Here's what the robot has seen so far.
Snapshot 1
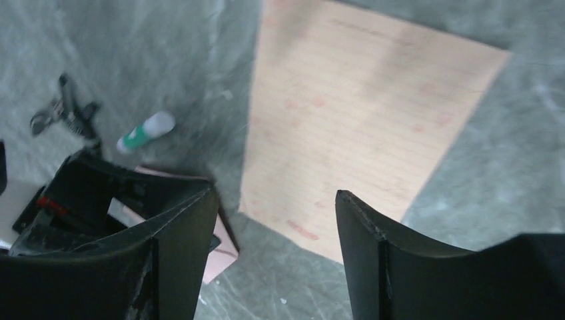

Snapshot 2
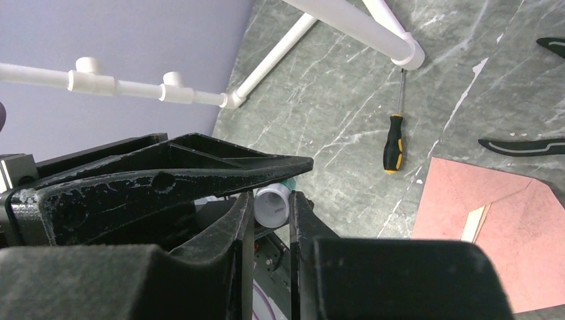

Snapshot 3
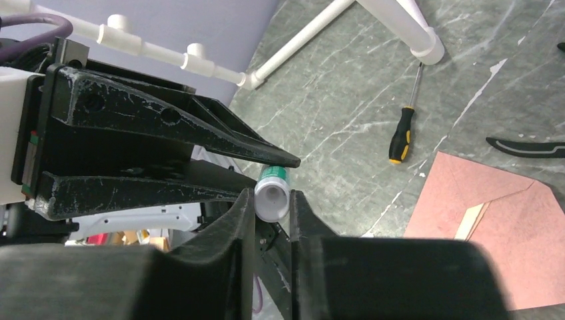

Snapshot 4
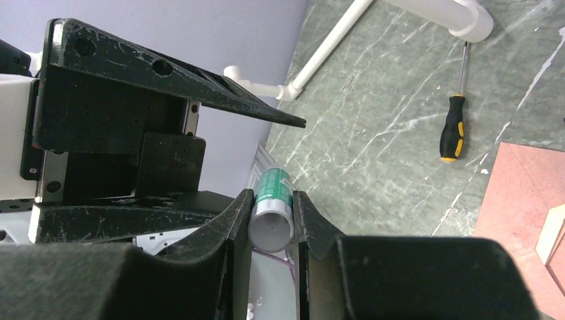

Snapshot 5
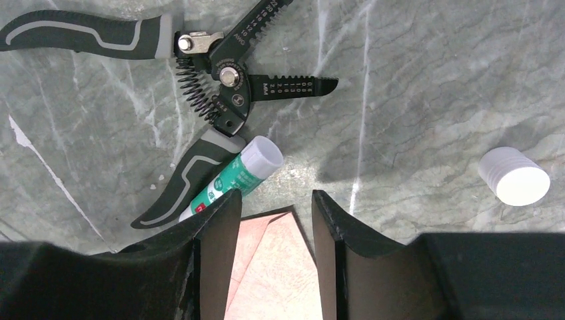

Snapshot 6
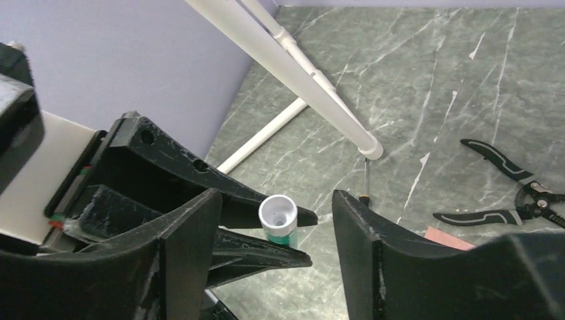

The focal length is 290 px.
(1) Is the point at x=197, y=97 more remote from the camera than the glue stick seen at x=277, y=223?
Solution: yes
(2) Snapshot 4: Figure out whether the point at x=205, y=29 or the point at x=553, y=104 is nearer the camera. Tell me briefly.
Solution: The nearer one is the point at x=553, y=104.
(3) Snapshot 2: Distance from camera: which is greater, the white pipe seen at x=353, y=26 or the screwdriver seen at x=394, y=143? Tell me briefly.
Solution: The screwdriver lies farther out.
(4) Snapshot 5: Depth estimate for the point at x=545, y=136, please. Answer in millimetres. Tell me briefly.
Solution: The point at x=545, y=136 sits about 131 millimeters away.
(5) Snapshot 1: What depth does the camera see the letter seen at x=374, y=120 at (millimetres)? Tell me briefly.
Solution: That's 194 millimeters.
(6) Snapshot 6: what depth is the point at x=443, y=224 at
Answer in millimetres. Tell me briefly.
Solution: Maybe 427 millimeters.
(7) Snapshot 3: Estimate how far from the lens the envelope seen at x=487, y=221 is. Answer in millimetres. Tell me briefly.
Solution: 352 millimeters or so.
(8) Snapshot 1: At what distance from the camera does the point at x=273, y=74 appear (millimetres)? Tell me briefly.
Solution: I'd estimate 208 millimeters.
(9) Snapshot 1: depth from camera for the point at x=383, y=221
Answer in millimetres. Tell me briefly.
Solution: I'd estimate 97 millimeters.
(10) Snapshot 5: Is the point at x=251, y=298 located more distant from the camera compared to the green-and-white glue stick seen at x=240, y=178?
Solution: yes
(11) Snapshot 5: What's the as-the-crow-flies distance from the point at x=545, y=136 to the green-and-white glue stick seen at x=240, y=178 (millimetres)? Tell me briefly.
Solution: My estimate is 144 millimeters.
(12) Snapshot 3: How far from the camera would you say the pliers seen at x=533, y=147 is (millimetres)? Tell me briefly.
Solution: Somewhere near 322 millimeters.
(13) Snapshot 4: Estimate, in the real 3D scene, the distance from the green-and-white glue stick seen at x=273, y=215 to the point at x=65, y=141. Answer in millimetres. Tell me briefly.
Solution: Just about 108 millimeters.
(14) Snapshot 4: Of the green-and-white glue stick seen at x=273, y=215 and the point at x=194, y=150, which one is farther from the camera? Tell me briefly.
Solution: I'd go with the point at x=194, y=150.
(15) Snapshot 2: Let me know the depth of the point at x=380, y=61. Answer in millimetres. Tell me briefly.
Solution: Around 450 millimeters.
